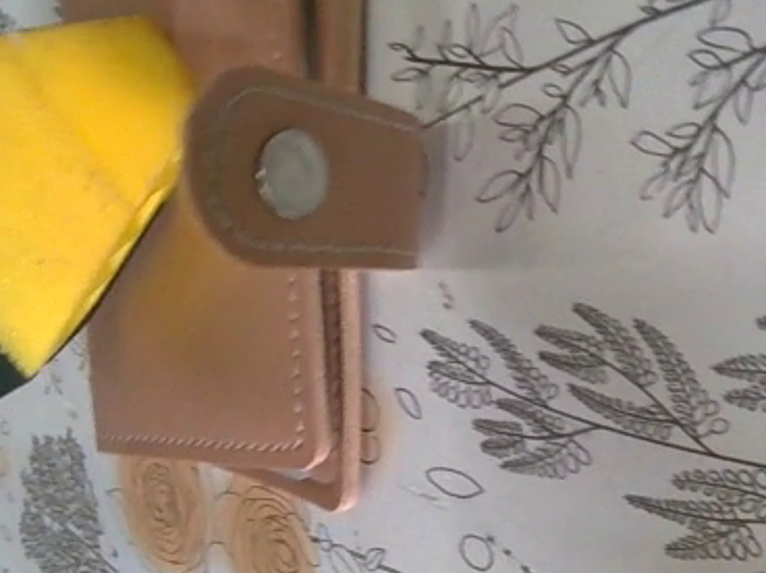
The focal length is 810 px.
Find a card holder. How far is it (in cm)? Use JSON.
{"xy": [229, 326], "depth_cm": 14.1}
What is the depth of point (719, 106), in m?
0.094
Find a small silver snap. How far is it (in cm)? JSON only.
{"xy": [293, 165], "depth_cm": 9.2}
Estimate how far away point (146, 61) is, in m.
0.121
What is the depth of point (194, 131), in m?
0.083
